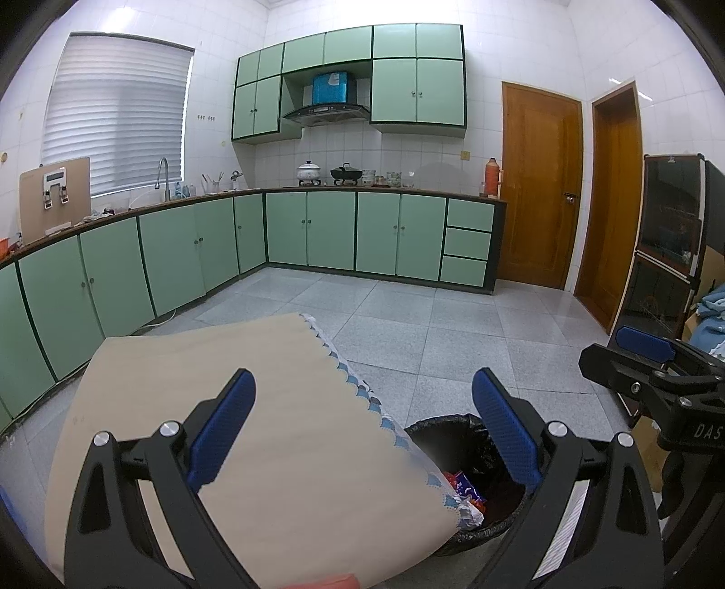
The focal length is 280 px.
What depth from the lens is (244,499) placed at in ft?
0.74

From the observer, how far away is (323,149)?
2634 mm

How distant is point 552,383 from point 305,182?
2.59 m

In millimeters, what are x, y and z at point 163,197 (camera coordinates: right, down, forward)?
(-1617, -805, 1698)

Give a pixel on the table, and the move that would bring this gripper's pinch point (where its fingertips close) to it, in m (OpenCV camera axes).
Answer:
[204, 371], offset (-0.288, 0.097, 0.298)

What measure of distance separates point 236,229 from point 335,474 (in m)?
2.32

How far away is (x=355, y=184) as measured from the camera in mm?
2410

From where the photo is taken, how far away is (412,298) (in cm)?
207.0

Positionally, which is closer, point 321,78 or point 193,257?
point 193,257

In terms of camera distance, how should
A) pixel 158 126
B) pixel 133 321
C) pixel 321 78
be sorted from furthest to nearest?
pixel 321 78 > pixel 158 126 > pixel 133 321

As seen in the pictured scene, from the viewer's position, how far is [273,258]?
266.9 centimetres

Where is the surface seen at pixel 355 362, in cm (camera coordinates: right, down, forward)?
(-4.6, 31.3, 132.4)

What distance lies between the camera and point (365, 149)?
2.53 meters

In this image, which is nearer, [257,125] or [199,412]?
[199,412]

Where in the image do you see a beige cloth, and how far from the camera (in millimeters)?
(271, 407), 369 millimeters

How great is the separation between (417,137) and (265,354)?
8.503 feet

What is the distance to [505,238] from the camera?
2.50 m

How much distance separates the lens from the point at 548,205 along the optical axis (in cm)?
224.7

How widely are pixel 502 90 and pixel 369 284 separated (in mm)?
2364
